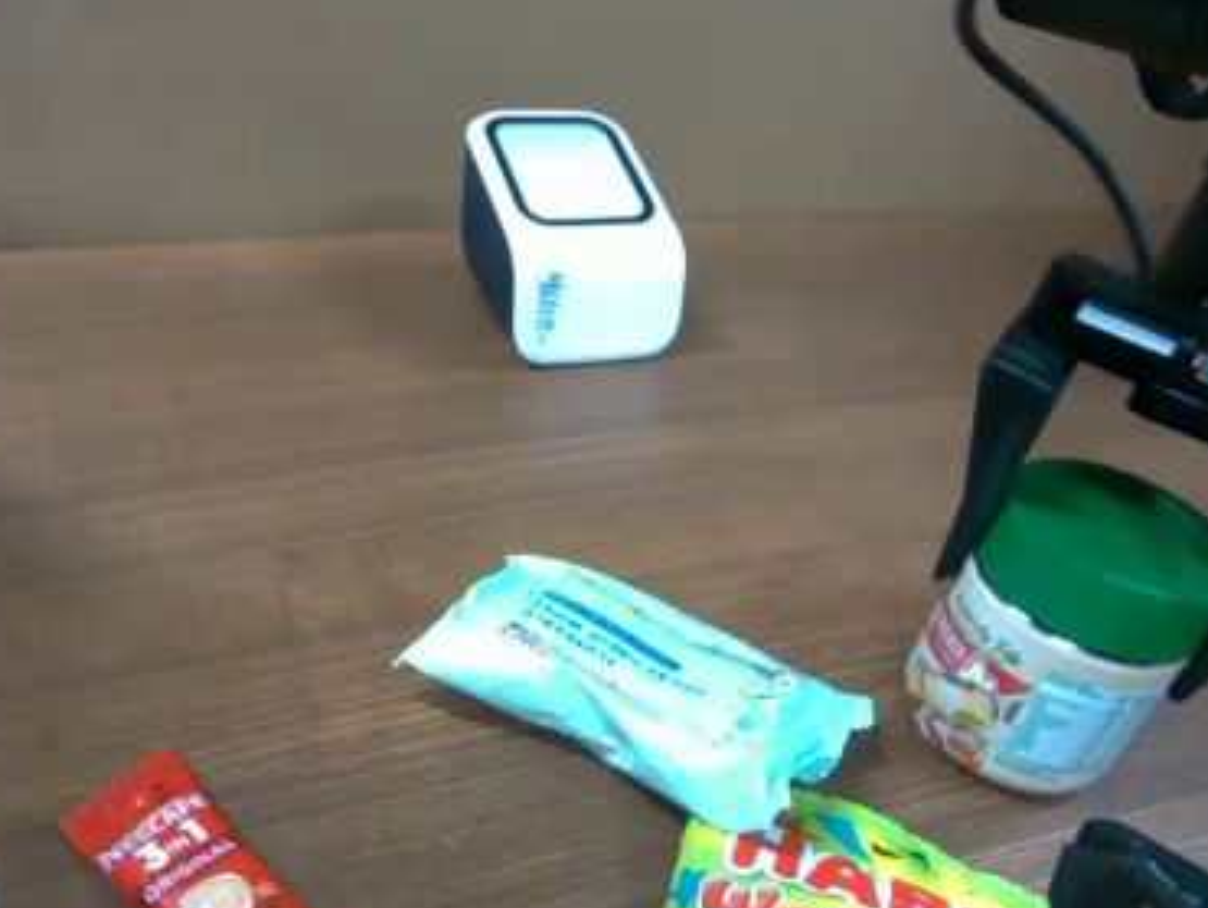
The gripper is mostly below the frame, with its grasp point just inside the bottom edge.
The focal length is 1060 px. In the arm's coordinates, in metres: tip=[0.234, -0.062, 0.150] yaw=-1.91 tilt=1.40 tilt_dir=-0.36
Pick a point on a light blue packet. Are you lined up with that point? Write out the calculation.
Light blue packet: at (576, 651)
Going straight down, the gripper lands: below the image
Offset right in the image ~ 0.029 m
Offset up in the image ~ 0.179 m
Image right, in the arm's axes = (cos(yaw), sin(yaw)) = (cos(-1.91), sin(-1.91)) = (-0.333, -0.943)
Image up, in the arm's axes = (-sin(yaw), cos(yaw)) = (0.943, -0.333)
Move = offset right * image right + offset up * image up = 0.029 * (-0.333, -0.943) + 0.179 * (0.943, -0.333) = (0.159, -0.087) m
Target = tip + move = (0.234, -0.062) + (0.159, -0.087) = (0.393, -0.149) m
Length of the move = sqrt(0.159**2 + (-0.087)**2) = 0.181 m
Lined up (within 0.02 m)? 0.181 >= 0.02, so no
